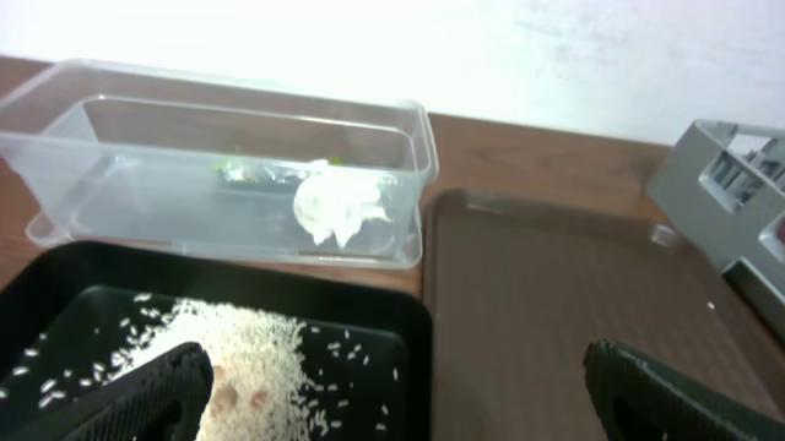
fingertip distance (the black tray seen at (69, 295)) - 30 cm
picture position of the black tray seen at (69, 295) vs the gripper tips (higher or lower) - higher
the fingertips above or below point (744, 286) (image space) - below
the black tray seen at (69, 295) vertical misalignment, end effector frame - down by 10 cm
